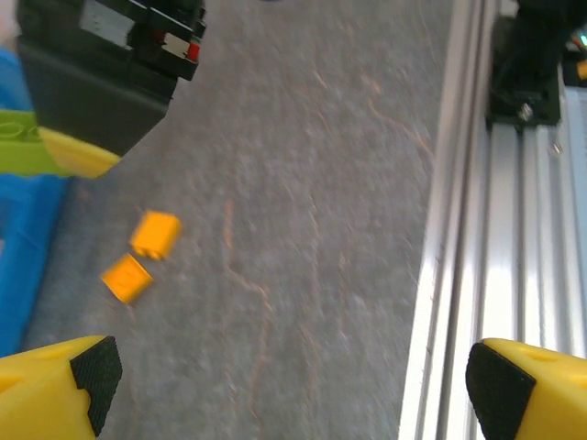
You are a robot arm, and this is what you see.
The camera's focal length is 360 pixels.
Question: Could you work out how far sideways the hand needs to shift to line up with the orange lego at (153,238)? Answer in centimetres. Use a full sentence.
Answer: The horizontal offset in the image from the tool tip to the orange lego at (153,238) is 13.0 centimetres to the left.

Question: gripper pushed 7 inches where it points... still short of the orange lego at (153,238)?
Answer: yes

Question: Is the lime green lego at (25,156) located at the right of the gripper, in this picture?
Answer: no

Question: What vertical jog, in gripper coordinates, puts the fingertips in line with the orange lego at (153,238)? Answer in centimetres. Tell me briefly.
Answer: Move the gripper 8.8 centimetres down.

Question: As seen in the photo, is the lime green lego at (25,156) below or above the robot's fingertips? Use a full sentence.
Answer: In the photo, the lime green lego at (25,156) is above the robot's fingertips.

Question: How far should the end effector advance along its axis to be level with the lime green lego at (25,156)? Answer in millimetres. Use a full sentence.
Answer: Only counting the approach direction, the lime green lego at (25,156) is forward of the fingertip plane by 115 millimetres.

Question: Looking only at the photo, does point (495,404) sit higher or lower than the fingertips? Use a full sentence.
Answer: Point (495,404) is lower in the photo.

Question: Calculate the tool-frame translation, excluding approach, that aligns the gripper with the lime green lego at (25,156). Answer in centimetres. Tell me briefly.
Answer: Move 14.4 centimetres to the left and 2.0 centimetres up.

